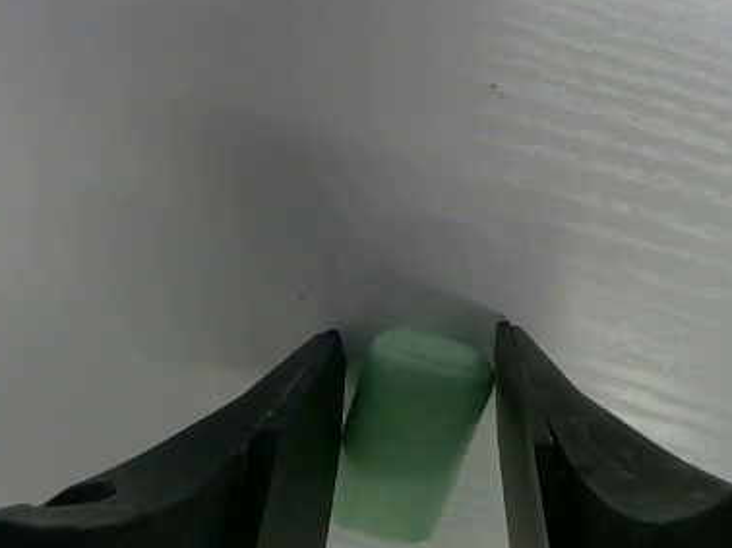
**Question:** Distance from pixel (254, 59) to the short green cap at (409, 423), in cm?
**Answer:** 7.0 centimeters.

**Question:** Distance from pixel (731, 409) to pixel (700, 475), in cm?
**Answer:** 8.7 centimeters.

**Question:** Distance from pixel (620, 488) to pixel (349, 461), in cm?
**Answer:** 8.1 centimeters.

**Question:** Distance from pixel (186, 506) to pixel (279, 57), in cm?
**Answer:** 8.5 centimeters.

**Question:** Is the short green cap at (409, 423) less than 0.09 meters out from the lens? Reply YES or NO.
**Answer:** NO.

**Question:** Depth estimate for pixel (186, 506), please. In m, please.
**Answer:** 0.071 meters.

